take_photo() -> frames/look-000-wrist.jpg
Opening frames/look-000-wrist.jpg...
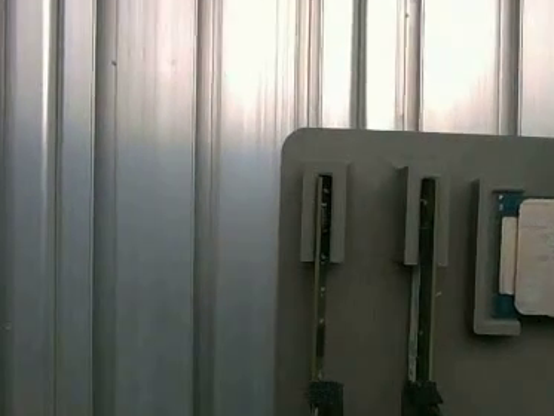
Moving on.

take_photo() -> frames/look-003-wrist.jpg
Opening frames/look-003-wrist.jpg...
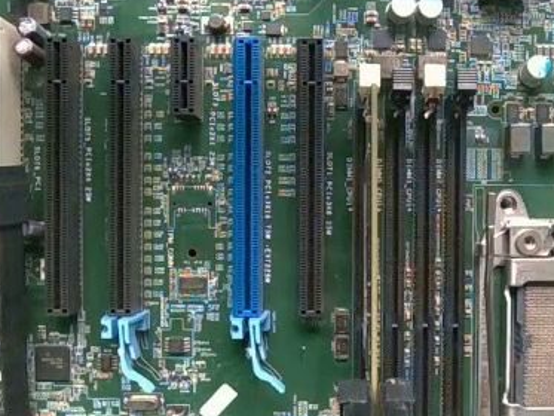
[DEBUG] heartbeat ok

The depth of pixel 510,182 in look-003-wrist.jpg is one hundred ninety-three millimetres.
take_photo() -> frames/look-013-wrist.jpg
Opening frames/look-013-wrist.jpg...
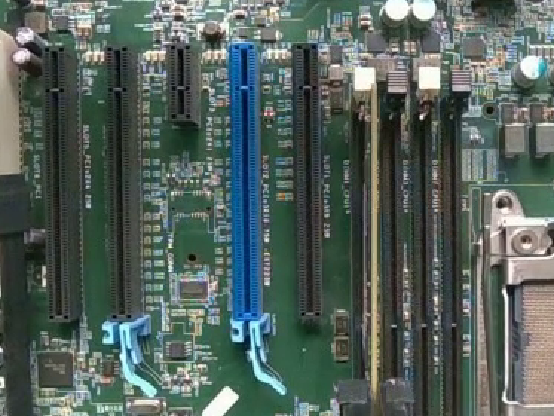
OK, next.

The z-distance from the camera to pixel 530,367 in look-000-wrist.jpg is two hundred sixteen millimetres.
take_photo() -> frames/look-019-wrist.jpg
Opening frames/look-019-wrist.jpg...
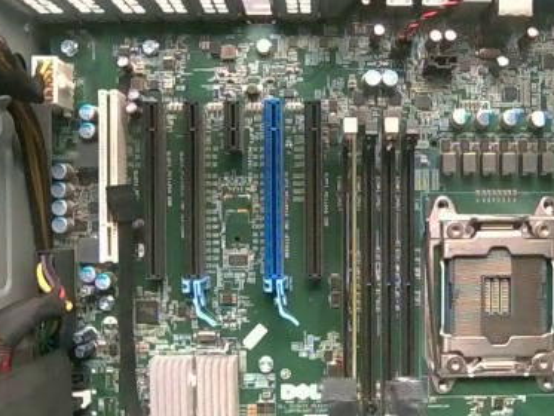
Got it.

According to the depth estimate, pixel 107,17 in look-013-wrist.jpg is two hundred five millimetres from the camera.
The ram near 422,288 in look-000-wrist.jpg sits two hundred millimetres from the camera.
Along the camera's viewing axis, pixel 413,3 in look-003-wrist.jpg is one hundred eighty-nine millimetres out.
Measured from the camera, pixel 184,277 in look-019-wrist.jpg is three hundred nine millimetres away.
